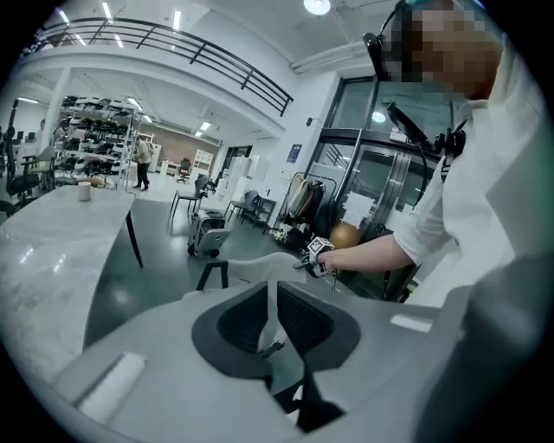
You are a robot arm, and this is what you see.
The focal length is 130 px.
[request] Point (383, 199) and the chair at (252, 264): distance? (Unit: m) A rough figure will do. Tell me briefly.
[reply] Going straight from point (383, 199) to the chair at (252, 264) covers 2.17 metres.
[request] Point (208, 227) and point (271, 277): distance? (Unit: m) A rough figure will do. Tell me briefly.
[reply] Going straight from point (208, 227) to point (271, 277) covers 1.05 metres.
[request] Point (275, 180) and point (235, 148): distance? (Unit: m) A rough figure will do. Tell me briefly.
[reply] Going straight from point (275, 180) to point (235, 148) covers 2.98 metres.
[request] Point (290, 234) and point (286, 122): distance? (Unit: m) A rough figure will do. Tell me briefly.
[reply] Going straight from point (290, 234) to point (286, 122) covers 2.86 metres.
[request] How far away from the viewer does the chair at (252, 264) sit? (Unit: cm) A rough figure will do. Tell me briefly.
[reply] In camera coordinates, the chair at (252, 264) has a depth of 70 centimetres.
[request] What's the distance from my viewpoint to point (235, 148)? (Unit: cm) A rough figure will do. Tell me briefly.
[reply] The camera sees point (235, 148) at a depth of 481 centimetres.
